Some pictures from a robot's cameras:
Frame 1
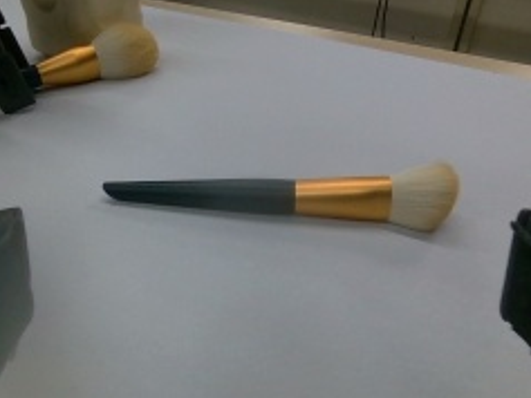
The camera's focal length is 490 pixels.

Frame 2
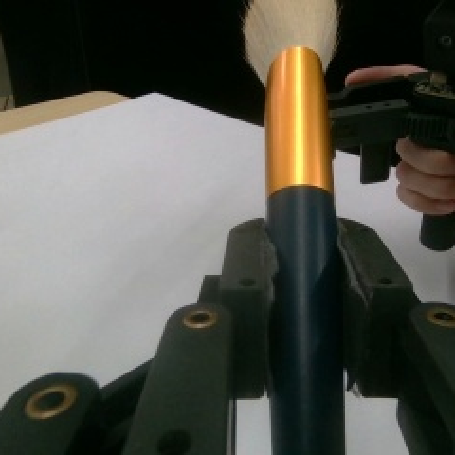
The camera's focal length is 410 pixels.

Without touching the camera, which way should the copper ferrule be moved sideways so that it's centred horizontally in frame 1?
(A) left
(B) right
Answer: (A)
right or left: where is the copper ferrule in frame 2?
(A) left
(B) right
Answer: (B)
